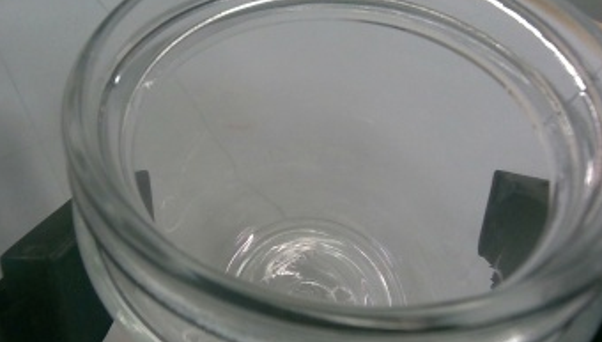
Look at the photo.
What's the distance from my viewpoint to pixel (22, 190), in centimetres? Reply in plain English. 21.0 centimeters, roughly.
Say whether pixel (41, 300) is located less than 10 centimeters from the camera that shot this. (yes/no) Yes
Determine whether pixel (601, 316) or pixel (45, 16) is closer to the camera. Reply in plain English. Pixel (601, 316) is closer.
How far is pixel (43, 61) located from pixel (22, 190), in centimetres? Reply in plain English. The distance is about 13.0 centimeters.
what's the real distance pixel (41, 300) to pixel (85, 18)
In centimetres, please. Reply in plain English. That's roughly 34.2 centimeters.
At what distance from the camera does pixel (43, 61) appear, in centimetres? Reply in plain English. I'd estimate 28.7 centimeters.
